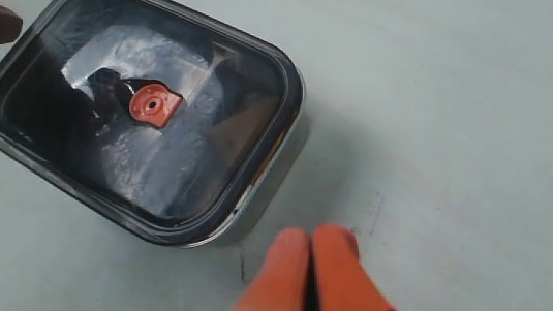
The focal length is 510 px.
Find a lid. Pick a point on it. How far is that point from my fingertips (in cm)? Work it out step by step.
Where the fingertips would meet: pixel (313, 264), depth ≈ 12.0 cm
Lid: pixel (148, 107), depth ≈ 35.2 cm
Forward = object depth − fingertip depth = 35.2 − 12.0 = 23.2 cm
Right of the fingertips ≈ -11.5 cm
Down from the fingertips ≈ -4.7 cm
Straight-line distance = √(forward² + right² + down²) = √(23.2² + (-11.5)² + (-4.7)²) = 26.3 cm
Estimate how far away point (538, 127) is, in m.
0.362
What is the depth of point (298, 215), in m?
0.376
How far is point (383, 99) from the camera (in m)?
0.398
